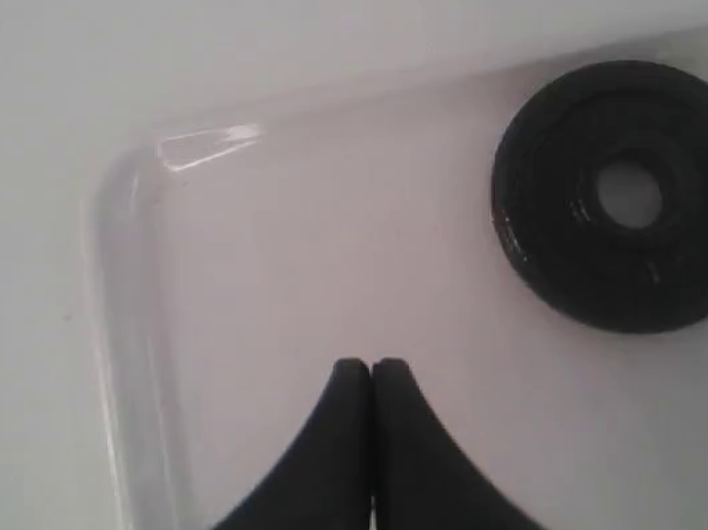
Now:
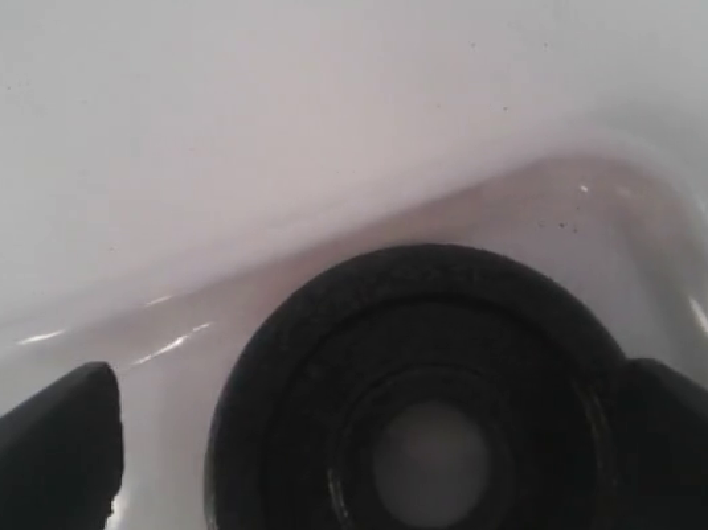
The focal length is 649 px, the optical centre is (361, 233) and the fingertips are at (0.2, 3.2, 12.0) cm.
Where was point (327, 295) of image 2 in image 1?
[579, 81]
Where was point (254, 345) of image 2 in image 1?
[531, 104]
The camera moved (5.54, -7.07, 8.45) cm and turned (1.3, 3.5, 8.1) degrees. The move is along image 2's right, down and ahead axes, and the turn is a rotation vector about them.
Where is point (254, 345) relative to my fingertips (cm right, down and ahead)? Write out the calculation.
Same point in image 1: (531, 104)
Lens distortion: small
Corrected for the turn = (531, 104) rotated by (-1.3, -3.5, -8.1) degrees = (470, 101)
Parallax in y = 101 - 345 = -244 px
Pixels from centre = 101 - 233 = -132 px
Depth = (focal length * move down - pixels from centre * move ahead) / parallax = (649 * (-7.07) - (-132) * 8.45) / (-244) = (-4588.43 - (-1115.4)) / (-244) = -3473.03 / (-244) = 14.2 cm
Right of the camera = (x - centre x) * depth / focal length = (254 - 361) * 14.2 / 649 = -2.3 cm
Down from the camera = (y - centre y) * depth / focal length = (345 - 233) * 14.2 / 649 = 2.5 cm
Offset = (right, down, depth) - fingertips = (-2.3, 2.5, 14.2) - (0.2, 3.2, 12.0) = (-2.5, -0.7, 2.2) cm
Would the fingertips close on that exact spot? no
